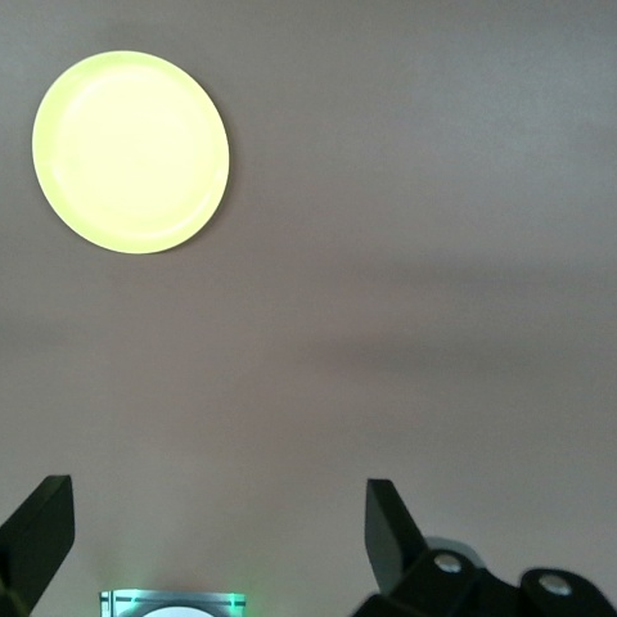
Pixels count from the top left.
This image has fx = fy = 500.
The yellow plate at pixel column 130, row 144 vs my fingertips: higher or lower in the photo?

higher

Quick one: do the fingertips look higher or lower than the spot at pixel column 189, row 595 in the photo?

higher

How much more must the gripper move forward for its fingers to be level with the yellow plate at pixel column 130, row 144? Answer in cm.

34.3 centimetres

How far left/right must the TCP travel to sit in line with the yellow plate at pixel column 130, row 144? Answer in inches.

4.3 inches left

